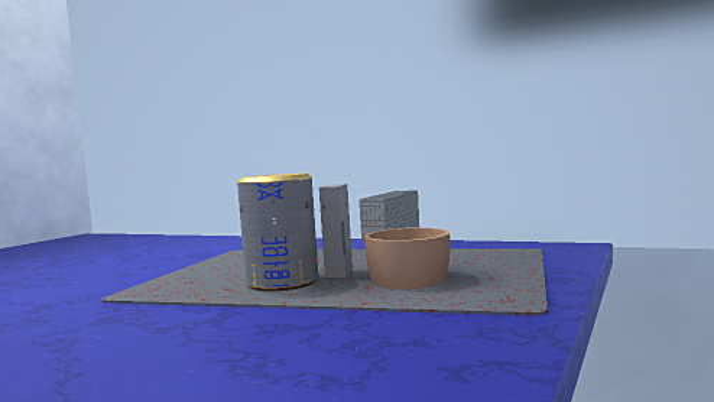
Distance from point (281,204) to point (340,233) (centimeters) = 8 centimetres
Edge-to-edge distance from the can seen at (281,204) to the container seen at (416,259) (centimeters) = 5 centimetres
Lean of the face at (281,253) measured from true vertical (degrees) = 0°
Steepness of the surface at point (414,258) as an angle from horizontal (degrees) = 87°
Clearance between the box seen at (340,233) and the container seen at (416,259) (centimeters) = 3 centimetres
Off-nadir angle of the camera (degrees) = 85°
